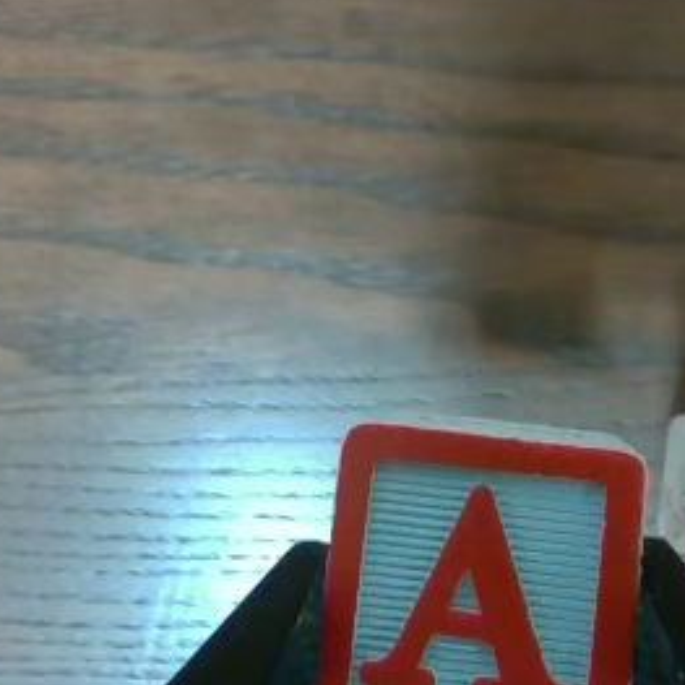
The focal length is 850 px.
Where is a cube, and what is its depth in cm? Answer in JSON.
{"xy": [480, 597], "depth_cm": 7.9}
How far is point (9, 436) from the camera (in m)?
0.150
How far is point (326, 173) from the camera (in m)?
0.142
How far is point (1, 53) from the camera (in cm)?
14.3
